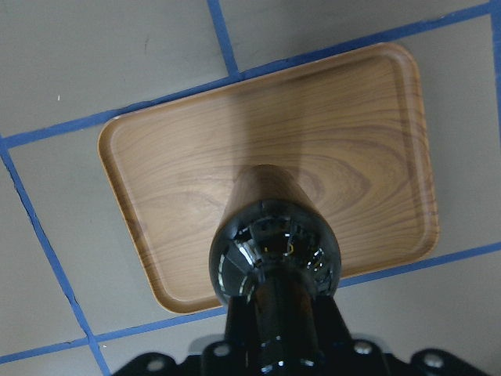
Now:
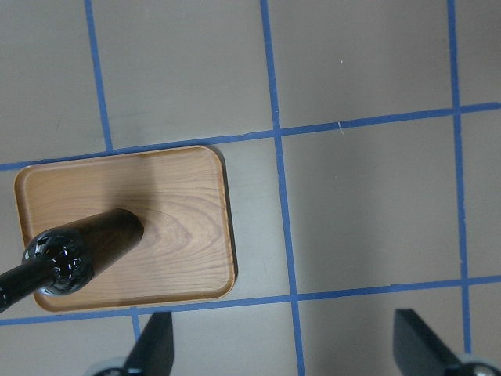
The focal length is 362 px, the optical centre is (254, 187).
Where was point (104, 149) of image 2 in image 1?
[225, 73]
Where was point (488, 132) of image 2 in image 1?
out of view
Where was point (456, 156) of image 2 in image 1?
out of view
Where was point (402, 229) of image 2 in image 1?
out of view
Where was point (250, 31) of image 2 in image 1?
out of view
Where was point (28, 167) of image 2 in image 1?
[116, 118]
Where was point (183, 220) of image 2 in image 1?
[356, 162]
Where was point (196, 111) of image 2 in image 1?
out of view
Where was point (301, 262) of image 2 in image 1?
out of view
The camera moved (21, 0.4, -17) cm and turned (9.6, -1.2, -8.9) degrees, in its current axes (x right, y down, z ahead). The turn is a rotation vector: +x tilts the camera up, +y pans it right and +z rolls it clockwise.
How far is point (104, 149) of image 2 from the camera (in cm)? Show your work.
In image 1: (225, 73)
Lens distortion: small
Without the rotation = (225, 73) rotated by (-9.6, 1.2, 8.9) degrees = (246, 134)
Disparity in x = 246 - 104 = 142 px
Pixels from centre = 246 - 254 = -8 px
Depth = (focal length × move right - pixels from centre × move ahead) / disparity = (362 × 21 - (-8) × (-17)) / 142 = (7602 - 136) / 142 = 7466 / 142 = 52.6 cm
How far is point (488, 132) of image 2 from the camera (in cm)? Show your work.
In image 1: out of view, so can't triangulate
Depth by eye ≈ 48.7 cm
